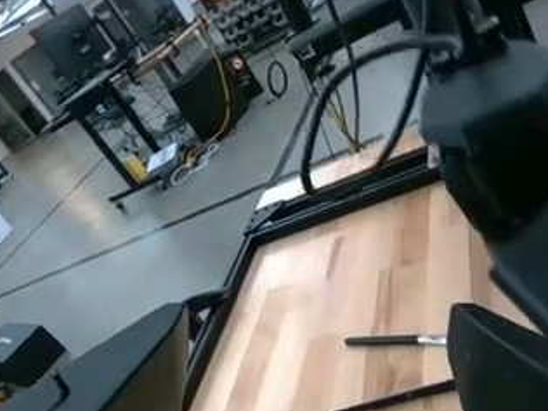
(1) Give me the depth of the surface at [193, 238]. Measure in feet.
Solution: 11.3 ft
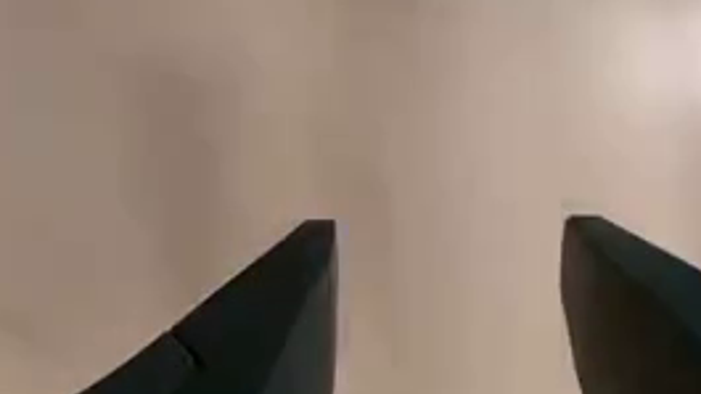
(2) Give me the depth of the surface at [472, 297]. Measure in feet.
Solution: 0.7 ft
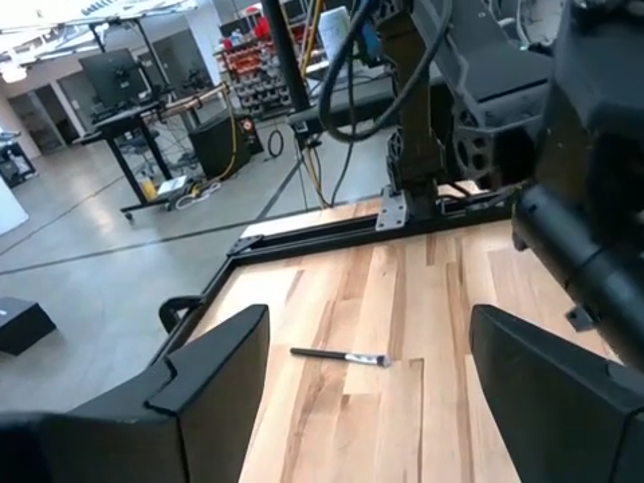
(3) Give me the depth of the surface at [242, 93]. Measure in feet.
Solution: 18.6 ft
